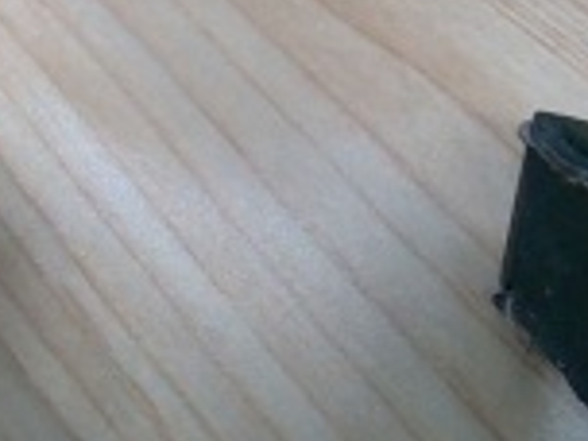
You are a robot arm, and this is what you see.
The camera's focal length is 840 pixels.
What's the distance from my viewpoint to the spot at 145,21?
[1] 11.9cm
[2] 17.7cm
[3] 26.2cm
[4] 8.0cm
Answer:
1
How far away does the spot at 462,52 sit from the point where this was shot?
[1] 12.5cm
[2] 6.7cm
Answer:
1
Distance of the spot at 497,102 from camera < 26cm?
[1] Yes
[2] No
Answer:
1
